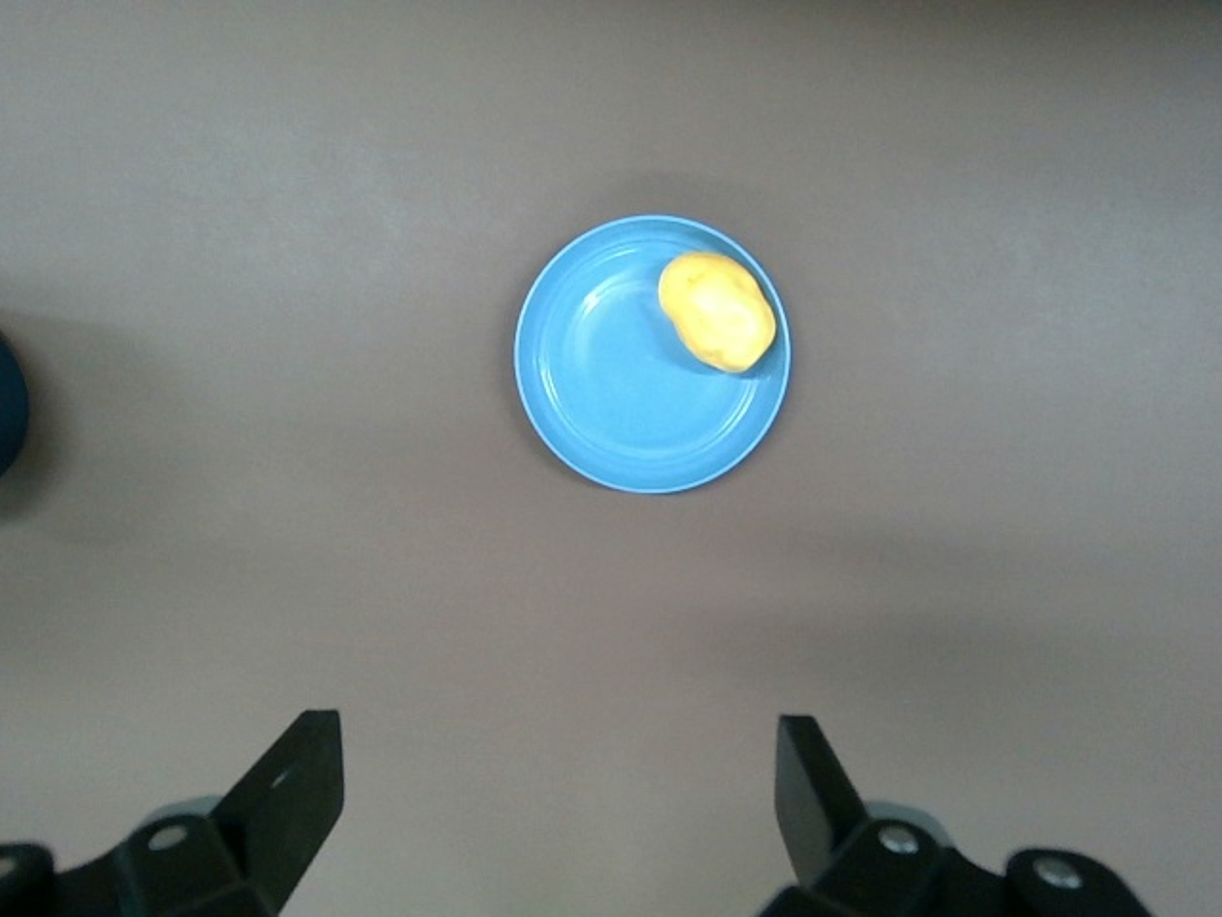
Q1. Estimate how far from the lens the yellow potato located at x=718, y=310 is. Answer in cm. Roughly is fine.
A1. Approx. 50 centimetres

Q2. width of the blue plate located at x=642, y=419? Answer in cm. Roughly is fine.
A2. Approx. 20 centimetres

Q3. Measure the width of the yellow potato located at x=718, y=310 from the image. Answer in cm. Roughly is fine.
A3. Approx. 6 centimetres

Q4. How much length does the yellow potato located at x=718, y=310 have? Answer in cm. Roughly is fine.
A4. Approx. 9 centimetres

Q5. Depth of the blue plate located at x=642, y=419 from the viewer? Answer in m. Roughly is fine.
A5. Approx. 0.55 metres

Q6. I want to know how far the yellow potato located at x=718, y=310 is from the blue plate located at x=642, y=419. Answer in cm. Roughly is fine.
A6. Approx. 10 centimetres

